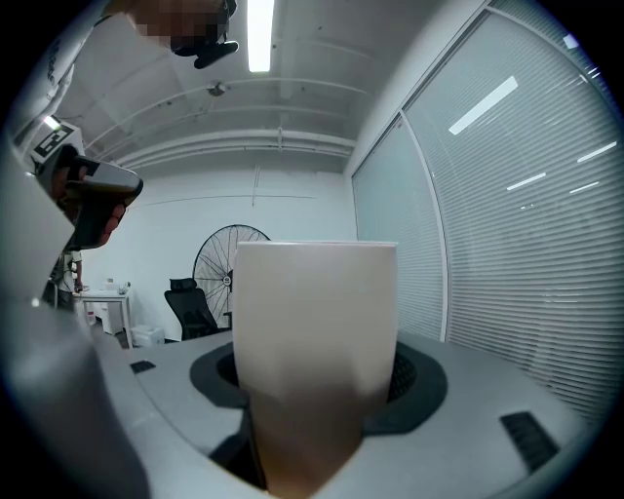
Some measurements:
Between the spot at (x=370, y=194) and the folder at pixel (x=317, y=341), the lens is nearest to the folder at pixel (x=317, y=341).
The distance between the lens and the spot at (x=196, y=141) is 138 centimetres.
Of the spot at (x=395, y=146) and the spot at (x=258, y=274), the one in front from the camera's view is the spot at (x=258, y=274).
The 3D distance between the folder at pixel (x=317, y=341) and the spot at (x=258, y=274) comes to 4 centimetres.
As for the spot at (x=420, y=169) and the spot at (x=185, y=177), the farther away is the spot at (x=185, y=177).
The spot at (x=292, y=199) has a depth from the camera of 210 centimetres.
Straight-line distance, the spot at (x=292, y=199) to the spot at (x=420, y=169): 167 centimetres.
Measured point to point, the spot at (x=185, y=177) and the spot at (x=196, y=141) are 76 centimetres apart.
